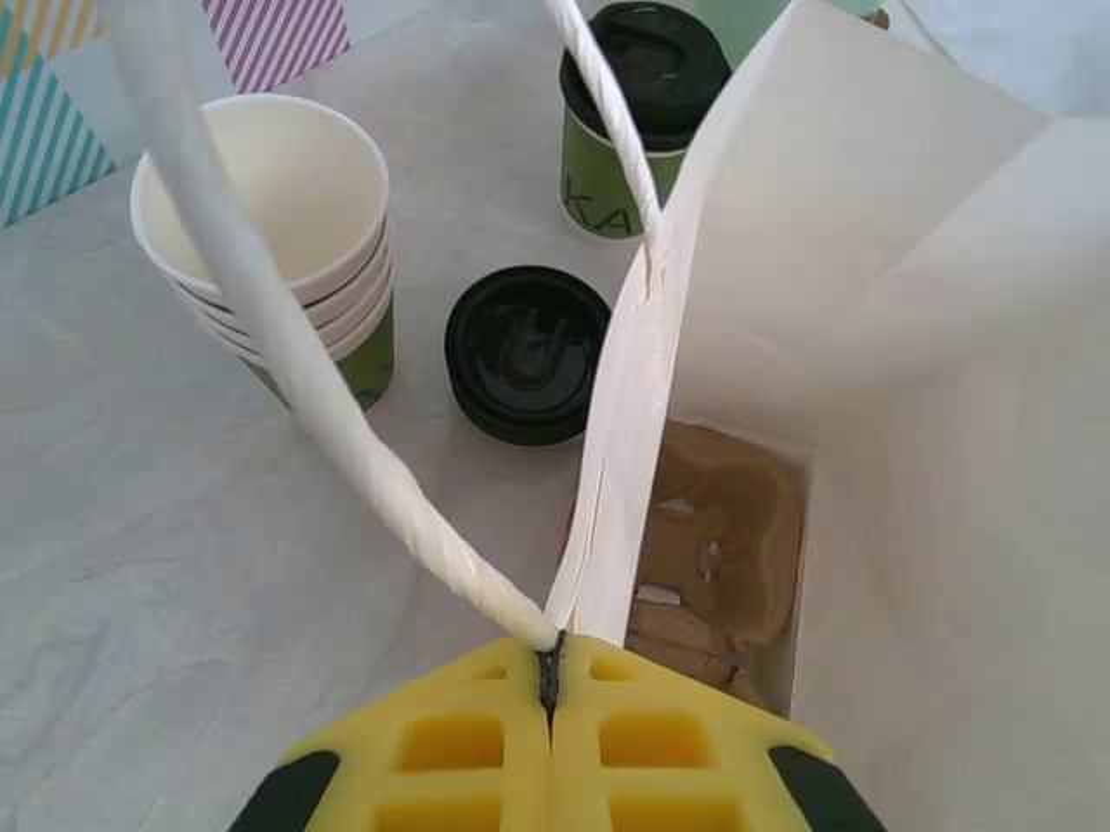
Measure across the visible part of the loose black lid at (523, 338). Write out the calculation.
True size ≈ 9.5 cm
Edges: (501, 439), (540, 265)
Apparent size = √((540 − 501)² + (439 − 265)²) = 178 px
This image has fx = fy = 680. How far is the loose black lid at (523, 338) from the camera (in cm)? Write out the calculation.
Distance = focal length × true size / apparent size = 680 × 9.5 / 178 = 36.3 cm
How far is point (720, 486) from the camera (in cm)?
29.6
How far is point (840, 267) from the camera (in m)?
0.196
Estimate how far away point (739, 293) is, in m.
0.219
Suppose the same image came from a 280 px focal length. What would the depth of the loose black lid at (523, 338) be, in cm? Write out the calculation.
Distance = focal length × true size / apparent size = 280 × 9.5 / 178 = 14.9 cm
